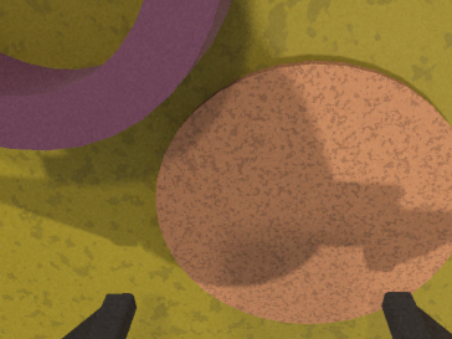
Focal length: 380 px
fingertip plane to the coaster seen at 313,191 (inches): 0.6
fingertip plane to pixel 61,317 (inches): 1.0
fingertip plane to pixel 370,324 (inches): 0.6
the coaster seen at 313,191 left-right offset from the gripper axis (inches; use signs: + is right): 0.7
